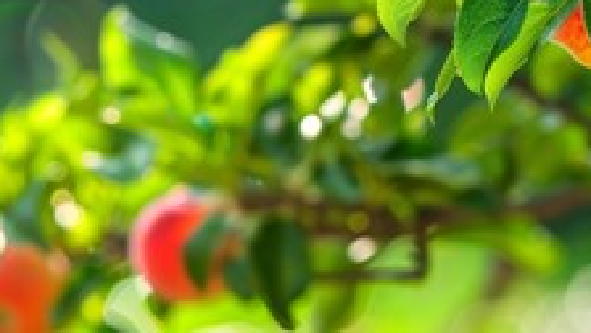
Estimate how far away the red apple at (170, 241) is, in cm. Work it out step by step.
Edges: (177, 188), (176, 301)
Real size ~ 7.9 cm
Size in the image = sqrt((177 - 176)**2 + (301 - 188)**2) = 113 px
Focal length ~ 4200 px
Distance from the camera = focal length * real size / size in the image = 4200 * 7.9 / 113 = 293.6 cm
